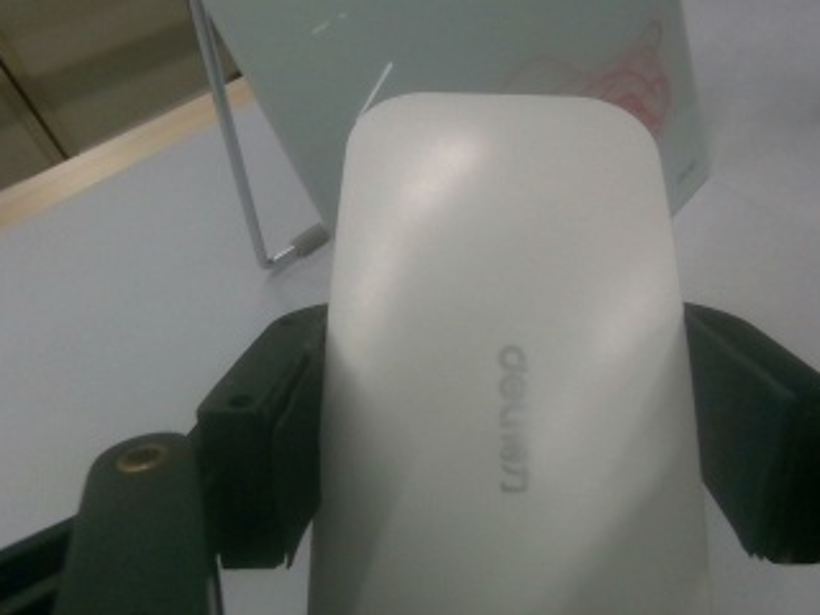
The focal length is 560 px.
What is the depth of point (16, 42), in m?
1.111
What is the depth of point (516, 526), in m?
0.076
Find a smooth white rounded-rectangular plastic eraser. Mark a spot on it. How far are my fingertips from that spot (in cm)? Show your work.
Where the fingertips would meet: pixel (496, 344), depth ≈ 11.4 cm
Smooth white rounded-rectangular plastic eraser: pixel (511, 480), depth ≈ 7.7 cm
Forward = object depth − fingertip depth = 7.7 − 11.4 = -3.7 cm
Right of the fingertips ≈ -0.1 cm
Down from the fingertips ≈ 1.7 cm
Total distance = √(forward² + right² + down²) = √((-3.7)² + (-0.1)² + 1.7²) = 4.1 cm
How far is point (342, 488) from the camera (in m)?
0.080
